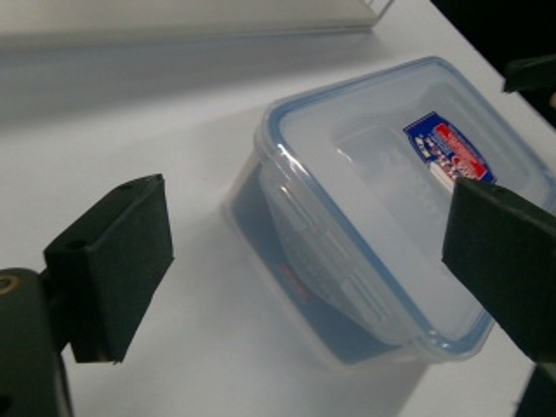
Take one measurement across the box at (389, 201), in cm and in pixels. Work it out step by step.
Physical span ≈ 12.2 cm
Edge pixels: (299, 96), (491, 322)
Span in pixels = sqrt((491 - 299)^2 + (322 - 96)^2) = 297 px
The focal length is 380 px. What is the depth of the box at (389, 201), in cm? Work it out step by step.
Distance from the camera = focal length * physical span / span in pixels = 380 * 12.2 / 297 = 15.6 cm
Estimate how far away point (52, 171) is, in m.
0.167
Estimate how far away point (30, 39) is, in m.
0.186
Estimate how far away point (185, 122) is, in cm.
21.9
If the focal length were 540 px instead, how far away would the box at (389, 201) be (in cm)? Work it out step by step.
Distance from the camera = focal length * physical span / span in pixels = 540 * 12.2 / 297 = 22.2 cm
